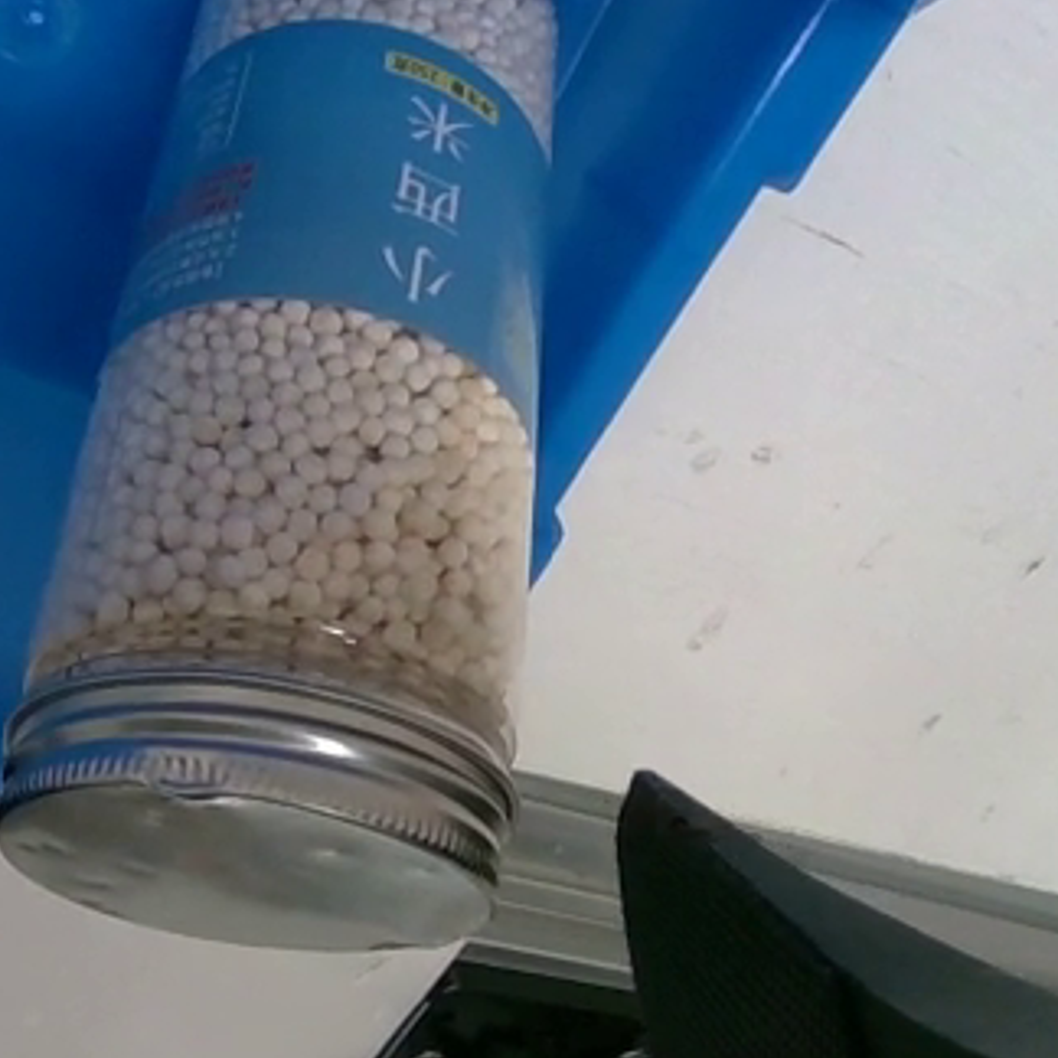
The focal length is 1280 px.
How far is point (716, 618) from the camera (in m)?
0.335
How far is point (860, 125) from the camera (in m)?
0.261
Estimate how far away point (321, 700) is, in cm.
12.8
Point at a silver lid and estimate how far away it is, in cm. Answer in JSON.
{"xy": [194, 798], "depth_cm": 12.3}
